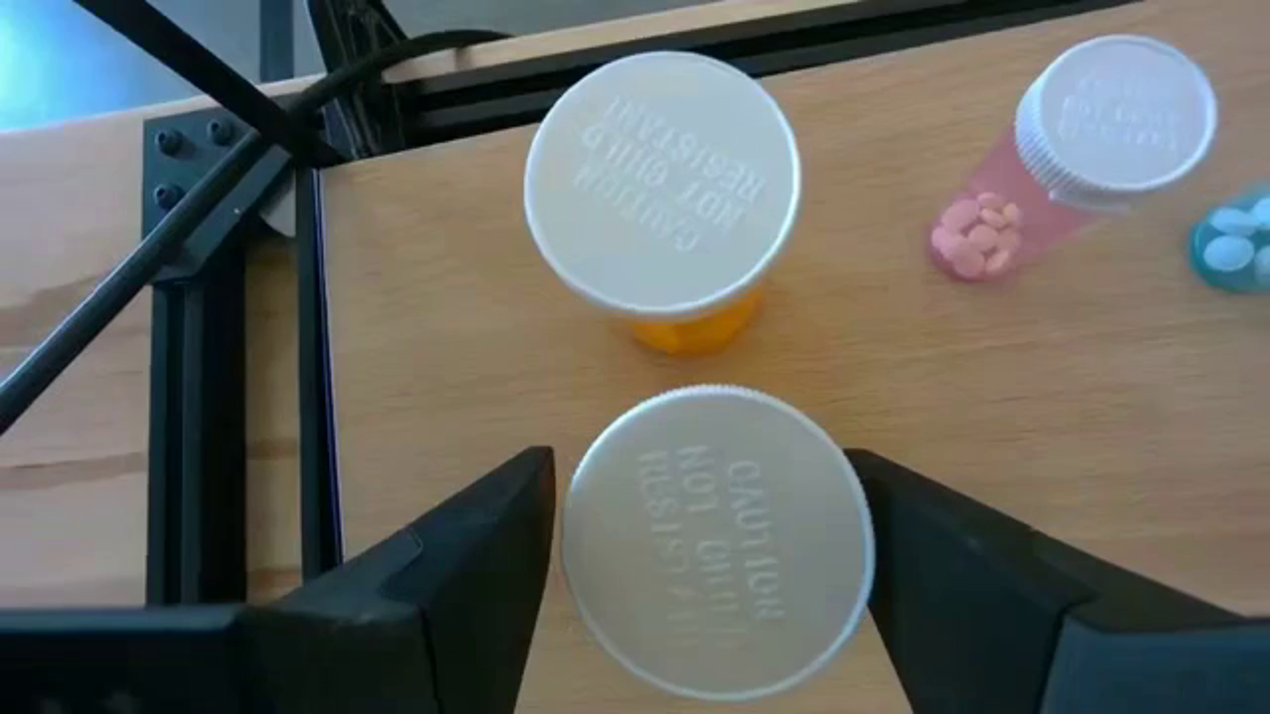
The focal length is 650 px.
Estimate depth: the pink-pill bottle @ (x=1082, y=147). About 9.8 cm.
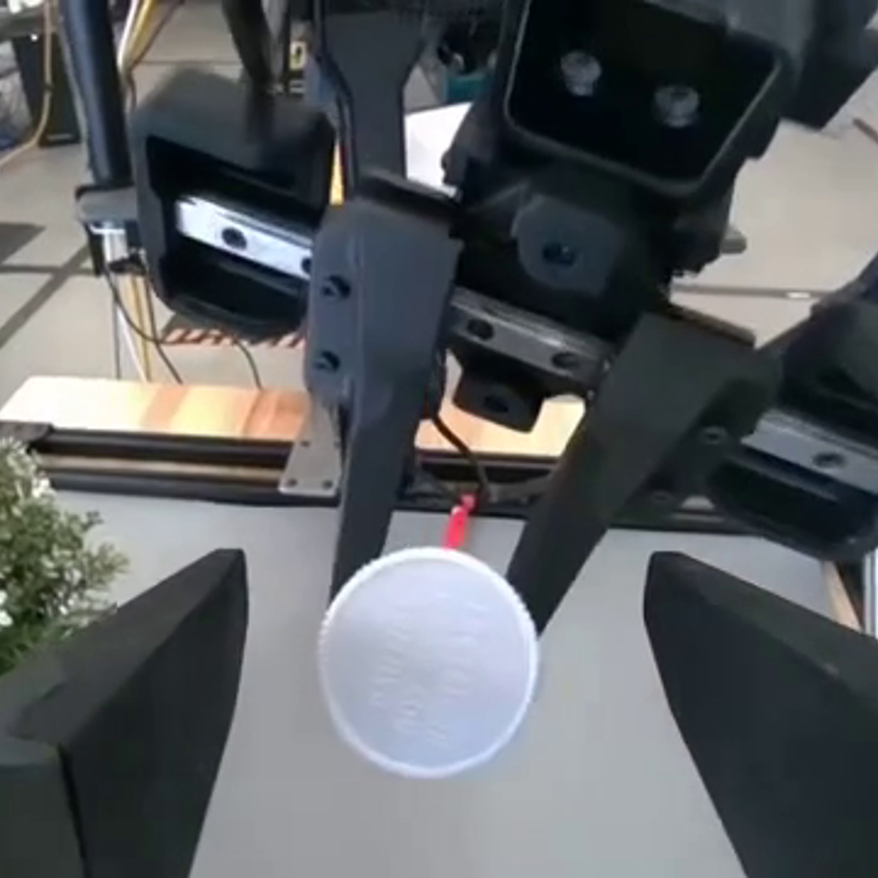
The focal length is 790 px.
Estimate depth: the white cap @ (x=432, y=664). About 9.5 cm.
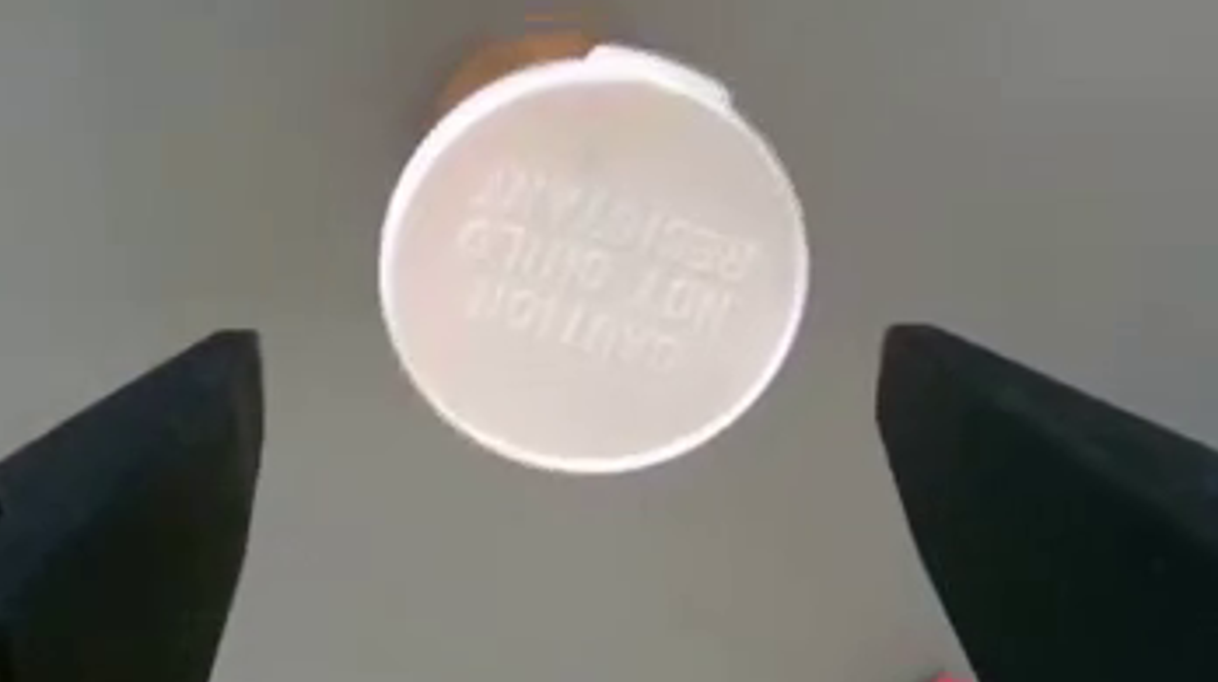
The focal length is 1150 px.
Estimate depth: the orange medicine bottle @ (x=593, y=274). About 12.0 cm.
